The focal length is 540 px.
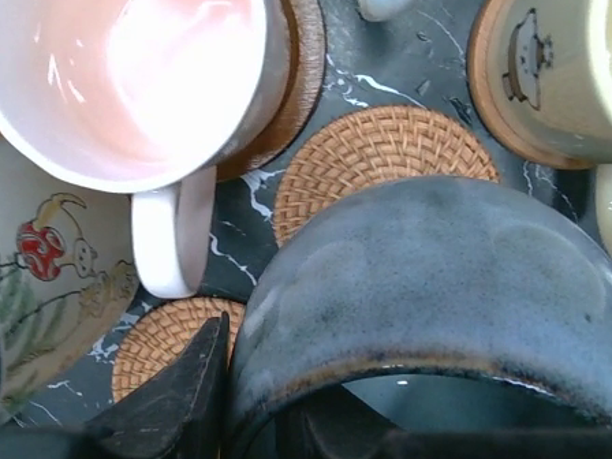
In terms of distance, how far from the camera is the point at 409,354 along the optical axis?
0.271ft

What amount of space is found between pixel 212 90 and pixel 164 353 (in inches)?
5.08

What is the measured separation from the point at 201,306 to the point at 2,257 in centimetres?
12.0

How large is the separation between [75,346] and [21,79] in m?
0.093

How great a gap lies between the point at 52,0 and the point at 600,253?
0.549ft

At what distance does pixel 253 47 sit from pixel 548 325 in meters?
0.097

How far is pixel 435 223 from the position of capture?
10.5 centimetres

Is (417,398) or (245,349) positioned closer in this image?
(245,349)

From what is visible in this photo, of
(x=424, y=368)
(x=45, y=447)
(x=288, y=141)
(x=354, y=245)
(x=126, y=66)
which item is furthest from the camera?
(x=288, y=141)

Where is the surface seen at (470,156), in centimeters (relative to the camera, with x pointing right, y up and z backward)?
(6.8, 3.0, -23.3)

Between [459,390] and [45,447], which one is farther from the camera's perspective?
[459,390]

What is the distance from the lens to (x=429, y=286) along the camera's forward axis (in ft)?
0.301

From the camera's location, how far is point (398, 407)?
0.517 feet

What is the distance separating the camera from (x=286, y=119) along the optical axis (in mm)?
229

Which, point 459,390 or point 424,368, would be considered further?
point 459,390

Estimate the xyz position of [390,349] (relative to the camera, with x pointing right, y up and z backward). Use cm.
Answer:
(1.3, -1.9, -8.4)

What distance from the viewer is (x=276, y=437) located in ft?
0.373

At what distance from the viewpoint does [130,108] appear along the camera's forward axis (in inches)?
7.56

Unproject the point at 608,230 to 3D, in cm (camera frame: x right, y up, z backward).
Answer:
(11.1, -0.1, -20.7)

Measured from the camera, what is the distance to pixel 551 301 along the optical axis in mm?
91

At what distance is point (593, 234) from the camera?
24.0 centimetres

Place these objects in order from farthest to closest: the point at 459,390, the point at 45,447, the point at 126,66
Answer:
the point at 126,66, the point at 459,390, the point at 45,447

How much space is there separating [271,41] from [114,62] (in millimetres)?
76
